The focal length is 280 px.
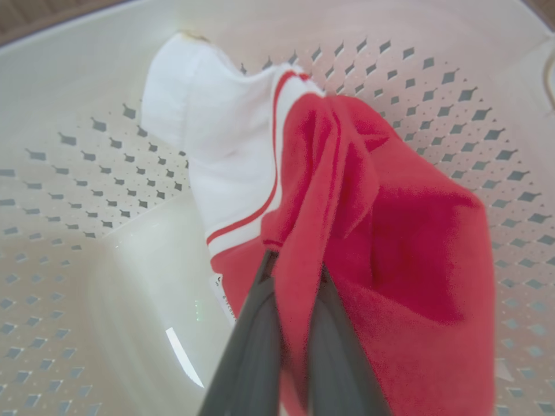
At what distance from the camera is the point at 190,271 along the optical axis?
216 millimetres

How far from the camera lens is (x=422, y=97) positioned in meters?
0.141

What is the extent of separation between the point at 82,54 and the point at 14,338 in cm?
17.0

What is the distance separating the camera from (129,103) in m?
0.125

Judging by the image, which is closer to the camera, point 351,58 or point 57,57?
point 57,57

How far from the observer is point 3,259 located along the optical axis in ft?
0.526

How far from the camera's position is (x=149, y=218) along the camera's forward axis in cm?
21.6

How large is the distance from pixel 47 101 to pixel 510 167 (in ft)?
0.637

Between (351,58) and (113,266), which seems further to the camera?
(113,266)

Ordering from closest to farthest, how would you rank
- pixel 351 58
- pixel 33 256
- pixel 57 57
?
pixel 57 57
pixel 351 58
pixel 33 256

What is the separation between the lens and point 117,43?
0.320ft

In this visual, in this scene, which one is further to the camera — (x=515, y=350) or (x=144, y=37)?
(x=515, y=350)

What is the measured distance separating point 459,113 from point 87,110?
0.168 metres

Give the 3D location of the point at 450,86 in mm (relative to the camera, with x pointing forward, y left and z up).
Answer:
(127, -83, 58)

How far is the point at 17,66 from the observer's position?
3.45 inches

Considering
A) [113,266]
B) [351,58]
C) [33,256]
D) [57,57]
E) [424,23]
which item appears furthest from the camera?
[113,266]

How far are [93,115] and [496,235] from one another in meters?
0.202

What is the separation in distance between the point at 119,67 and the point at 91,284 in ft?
0.522

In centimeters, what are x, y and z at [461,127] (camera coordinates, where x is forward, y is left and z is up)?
(13.4, -9.2, 4.0)

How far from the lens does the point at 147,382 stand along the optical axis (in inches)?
7.82

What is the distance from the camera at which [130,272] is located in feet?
0.685

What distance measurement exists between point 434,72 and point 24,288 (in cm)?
26.3

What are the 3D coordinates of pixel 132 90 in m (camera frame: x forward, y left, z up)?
(0.120, 0.060, 0.049)
